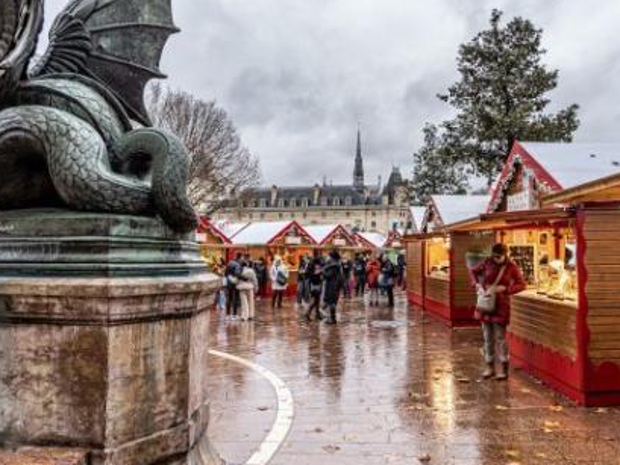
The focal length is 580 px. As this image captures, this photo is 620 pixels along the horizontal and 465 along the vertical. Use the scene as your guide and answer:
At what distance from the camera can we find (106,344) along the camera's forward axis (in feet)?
9.32

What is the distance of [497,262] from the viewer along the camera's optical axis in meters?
7.58

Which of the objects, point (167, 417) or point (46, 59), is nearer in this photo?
point (167, 417)

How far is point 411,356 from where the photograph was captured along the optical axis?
9.89 metres

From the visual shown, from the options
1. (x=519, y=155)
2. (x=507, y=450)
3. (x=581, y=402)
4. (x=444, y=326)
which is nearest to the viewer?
(x=507, y=450)

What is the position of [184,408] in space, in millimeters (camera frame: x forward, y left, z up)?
(3240, 659, -942)

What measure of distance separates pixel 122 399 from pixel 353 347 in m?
8.40

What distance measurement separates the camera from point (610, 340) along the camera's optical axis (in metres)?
6.46

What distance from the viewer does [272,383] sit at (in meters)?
7.85

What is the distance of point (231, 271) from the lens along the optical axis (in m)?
17.5

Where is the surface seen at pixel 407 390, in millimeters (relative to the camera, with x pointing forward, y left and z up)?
(7287, -1247, -1996)

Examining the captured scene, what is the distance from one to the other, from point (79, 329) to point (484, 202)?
16.7 metres

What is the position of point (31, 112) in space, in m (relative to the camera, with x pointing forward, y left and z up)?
(3.27, 1.47, 0.65)

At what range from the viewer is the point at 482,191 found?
30652mm

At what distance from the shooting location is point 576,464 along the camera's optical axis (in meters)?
4.38

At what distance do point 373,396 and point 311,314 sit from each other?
32.2 ft

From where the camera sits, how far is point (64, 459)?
8.89ft

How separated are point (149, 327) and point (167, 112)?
24163 millimetres

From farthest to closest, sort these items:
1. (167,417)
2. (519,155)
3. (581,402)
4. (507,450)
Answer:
(519,155) > (581,402) > (507,450) > (167,417)

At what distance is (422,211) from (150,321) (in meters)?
25.3

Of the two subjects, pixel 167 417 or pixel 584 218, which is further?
pixel 584 218

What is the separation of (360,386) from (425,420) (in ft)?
5.91
